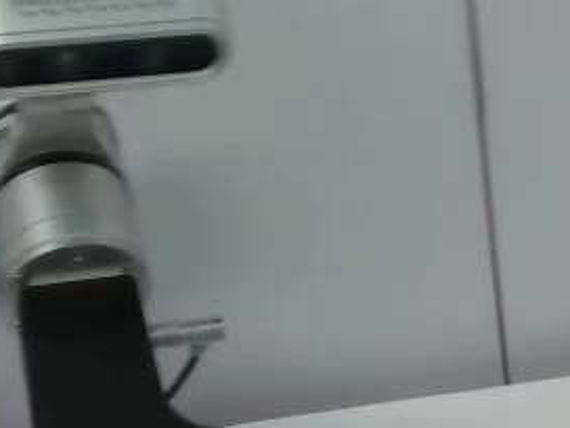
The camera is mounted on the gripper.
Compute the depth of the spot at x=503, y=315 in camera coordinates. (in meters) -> 0.795 meters
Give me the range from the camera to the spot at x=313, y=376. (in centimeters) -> 79.7 centimeters
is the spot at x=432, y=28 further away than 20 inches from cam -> yes
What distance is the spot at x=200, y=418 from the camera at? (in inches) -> 31.5 inches
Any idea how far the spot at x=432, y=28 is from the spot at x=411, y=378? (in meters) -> 0.218 meters
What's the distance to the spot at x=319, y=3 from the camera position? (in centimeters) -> 72.9 centimeters
